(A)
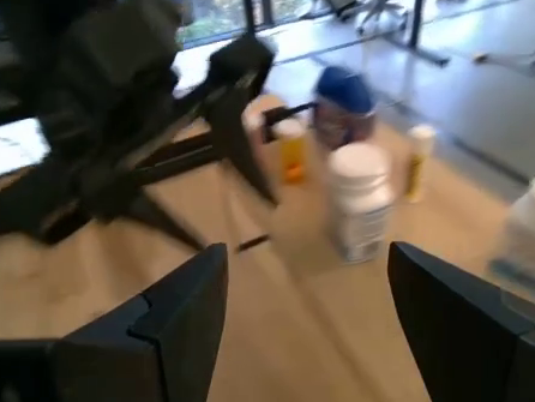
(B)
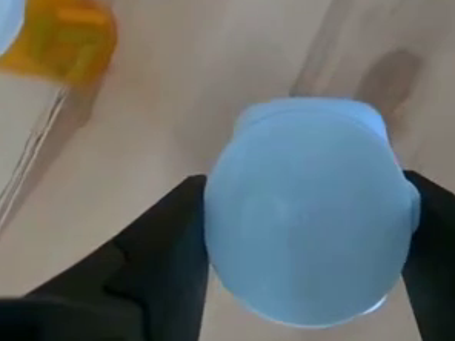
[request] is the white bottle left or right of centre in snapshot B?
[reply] right
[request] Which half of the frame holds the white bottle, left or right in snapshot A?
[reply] right
